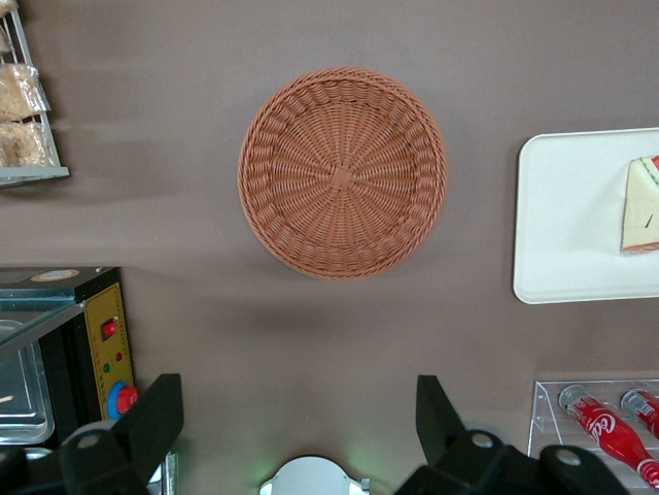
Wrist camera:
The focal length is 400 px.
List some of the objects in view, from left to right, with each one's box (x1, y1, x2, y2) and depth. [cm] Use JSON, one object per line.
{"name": "packaged bread", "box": [0, 122, 56, 167], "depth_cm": 56.2}
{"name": "clear plastic tray", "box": [0, 320, 55, 444], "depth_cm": 59.9}
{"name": "gray metal rack", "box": [0, 8, 70, 188], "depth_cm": 55.7}
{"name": "black toaster oven", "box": [0, 267, 137, 449], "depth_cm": 54.1}
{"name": "round wicker basket", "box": [238, 67, 448, 279], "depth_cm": 59.5}
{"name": "white rectangular tray", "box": [514, 128, 659, 304], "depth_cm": 60.9}
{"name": "clear plastic tray", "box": [528, 380, 659, 495], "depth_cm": 70.4}
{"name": "red soda bottle", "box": [559, 385, 659, 489], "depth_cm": 57.3}

